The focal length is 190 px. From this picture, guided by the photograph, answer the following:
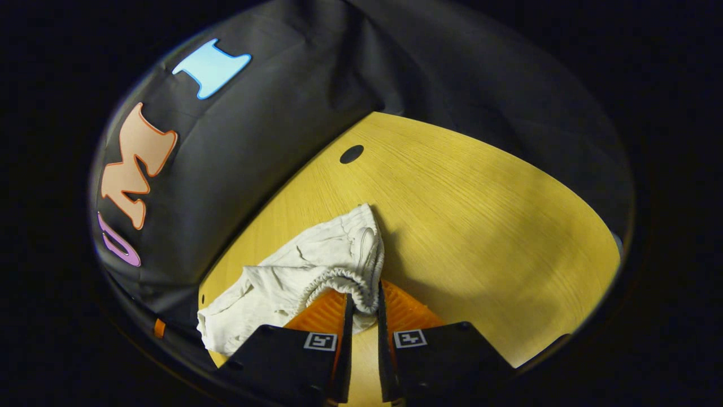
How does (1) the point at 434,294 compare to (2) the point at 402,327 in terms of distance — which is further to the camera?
(1) the point at 434,294

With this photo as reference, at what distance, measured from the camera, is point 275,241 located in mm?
290

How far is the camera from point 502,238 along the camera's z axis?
117mm

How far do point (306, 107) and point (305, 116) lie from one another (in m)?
0.023

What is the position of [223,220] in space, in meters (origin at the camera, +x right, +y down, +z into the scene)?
(-0.366, 0.037, 0.372)

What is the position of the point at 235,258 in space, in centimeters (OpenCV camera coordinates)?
(-31.9, 14.4, 35.7)

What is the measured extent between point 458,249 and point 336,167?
0.247 metres

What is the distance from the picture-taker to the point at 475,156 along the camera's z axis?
17.3cm

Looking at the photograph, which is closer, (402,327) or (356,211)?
(402,327)

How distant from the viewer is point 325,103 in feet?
1.020

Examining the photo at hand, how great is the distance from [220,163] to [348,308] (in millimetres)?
396

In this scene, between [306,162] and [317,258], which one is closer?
[317,258]

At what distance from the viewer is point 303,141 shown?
1.149 feet

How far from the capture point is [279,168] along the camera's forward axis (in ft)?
1.200

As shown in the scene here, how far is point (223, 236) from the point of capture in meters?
0.399

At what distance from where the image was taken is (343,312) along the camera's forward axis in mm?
93

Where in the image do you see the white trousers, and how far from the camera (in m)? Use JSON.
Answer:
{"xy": [305, 272], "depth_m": 0.184}

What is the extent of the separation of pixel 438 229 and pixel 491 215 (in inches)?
2.11

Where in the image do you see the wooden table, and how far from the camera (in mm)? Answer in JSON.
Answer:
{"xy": [479, 215], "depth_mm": 141}
